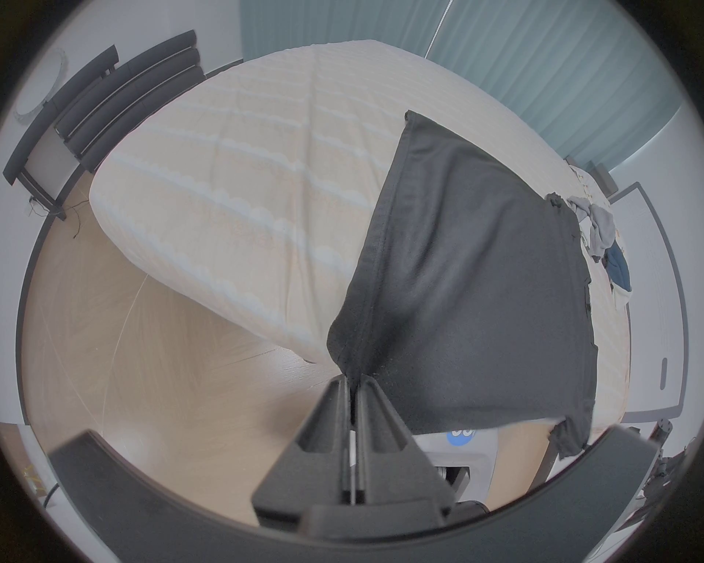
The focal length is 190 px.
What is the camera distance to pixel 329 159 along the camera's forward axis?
0.200 metres

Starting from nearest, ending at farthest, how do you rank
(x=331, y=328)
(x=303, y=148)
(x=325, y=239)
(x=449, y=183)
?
(x=331, y=328) → (x=325, y=239) → (x=303, y=148) → (x=449, y=183)

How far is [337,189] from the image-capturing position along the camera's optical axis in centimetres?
18.9

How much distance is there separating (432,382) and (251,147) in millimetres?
328

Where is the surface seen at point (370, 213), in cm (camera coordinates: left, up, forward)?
(-2.0, 6.9, 18.8)

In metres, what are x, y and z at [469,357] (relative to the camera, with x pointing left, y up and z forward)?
(-0.123, -0.080, 0.170)

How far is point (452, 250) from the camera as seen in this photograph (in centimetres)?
18.6

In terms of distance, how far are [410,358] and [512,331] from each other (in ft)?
0.491

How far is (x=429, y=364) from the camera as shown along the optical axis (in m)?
0.164

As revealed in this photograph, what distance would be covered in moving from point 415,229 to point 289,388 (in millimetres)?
520

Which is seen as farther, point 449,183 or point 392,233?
point 449,183

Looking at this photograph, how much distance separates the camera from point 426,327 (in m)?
0.168

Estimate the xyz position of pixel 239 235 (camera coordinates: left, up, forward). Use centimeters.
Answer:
(10.2, 4.2, 15.6)

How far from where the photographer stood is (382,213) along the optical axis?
0.185 meters

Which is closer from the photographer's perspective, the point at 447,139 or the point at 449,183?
the point at 449,183

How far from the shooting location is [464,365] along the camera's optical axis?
6.63 inches

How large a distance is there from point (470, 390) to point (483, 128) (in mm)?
591

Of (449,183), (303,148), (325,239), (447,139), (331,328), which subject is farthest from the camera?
(447,139)

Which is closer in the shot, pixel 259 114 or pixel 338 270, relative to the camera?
pixel 338 270

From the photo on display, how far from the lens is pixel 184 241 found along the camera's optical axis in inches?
5.69

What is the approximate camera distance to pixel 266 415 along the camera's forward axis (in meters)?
0.442

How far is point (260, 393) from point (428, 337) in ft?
1.675

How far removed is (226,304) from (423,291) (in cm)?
18.2
